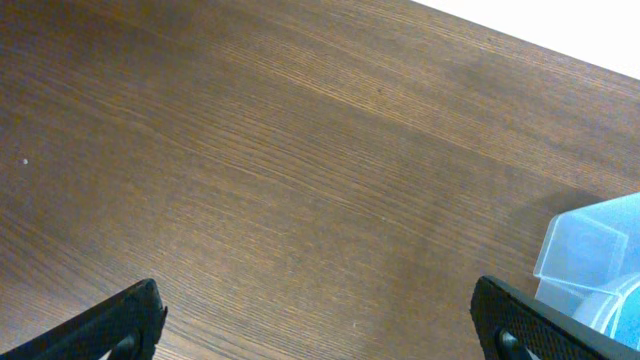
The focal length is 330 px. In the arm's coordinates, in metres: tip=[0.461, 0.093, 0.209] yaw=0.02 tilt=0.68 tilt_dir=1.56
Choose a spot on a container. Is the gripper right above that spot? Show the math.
Container: pixel (587, 265)
Where the gripper would land: (313, 268)
Offset right in the image ≈ 0.260 m
Offset up in the image ≈ 0.004 m
Image right, in the arm's axes = (cos(yaw), sin(yaw)) = (cos(0.02), sin(0.02)) = (1.000, 0.020)
Image up, in the arm's axes = (-sin(yaw), cos(yaw)) = (-0.020, 1.000)
Move = offset right × image right + offset up × image up = 0.260 × (1.000, 0.020) + 0.004 × (-0.020, 1.000) = (0.260, 0.009) m
Target = tip + move = (0.461, 0.093) + (0.260, 0.009) = (0.721, 0.102) m
Distance to move = √(0.260² + 0.009²) = 0.260 m
Lined up (within 0.02 m)? 0.260 ≥ 0.02, so no
